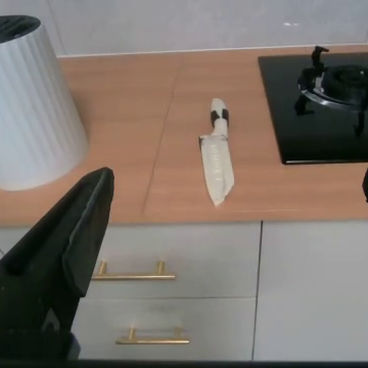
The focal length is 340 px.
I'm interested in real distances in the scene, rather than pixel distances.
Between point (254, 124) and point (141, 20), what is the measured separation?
468mm

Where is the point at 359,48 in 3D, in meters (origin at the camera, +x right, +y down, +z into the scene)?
(0.438, -0.340, 0.787)

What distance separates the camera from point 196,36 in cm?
84.3

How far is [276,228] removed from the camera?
0.44m

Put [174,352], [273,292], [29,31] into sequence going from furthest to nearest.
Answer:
[174,352] > [273,292] > [29,31]

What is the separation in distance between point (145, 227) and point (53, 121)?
18.9cm

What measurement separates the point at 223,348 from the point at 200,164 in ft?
1.65

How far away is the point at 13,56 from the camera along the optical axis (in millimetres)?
397

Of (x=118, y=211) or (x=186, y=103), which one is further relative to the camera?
(x=186, y=103)

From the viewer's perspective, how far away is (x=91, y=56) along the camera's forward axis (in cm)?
91.6

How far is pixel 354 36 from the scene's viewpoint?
2.619 feet

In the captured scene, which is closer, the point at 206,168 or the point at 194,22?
the point at 206,168

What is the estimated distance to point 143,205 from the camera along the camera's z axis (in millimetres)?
443

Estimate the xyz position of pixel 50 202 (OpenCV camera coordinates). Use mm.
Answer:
(-181, 24, 470)

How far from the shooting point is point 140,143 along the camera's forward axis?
21.86 inches

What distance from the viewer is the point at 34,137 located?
17.75 inches

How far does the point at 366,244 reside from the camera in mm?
445

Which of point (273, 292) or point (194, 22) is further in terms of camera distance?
point (194, 22)

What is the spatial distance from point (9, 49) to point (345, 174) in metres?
0.45

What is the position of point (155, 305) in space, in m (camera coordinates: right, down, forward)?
(-0.052, 0.227, 0.631)

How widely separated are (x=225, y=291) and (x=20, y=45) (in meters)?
0.47

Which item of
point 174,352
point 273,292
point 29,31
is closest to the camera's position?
point 29,31

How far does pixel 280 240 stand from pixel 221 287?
0.16 m
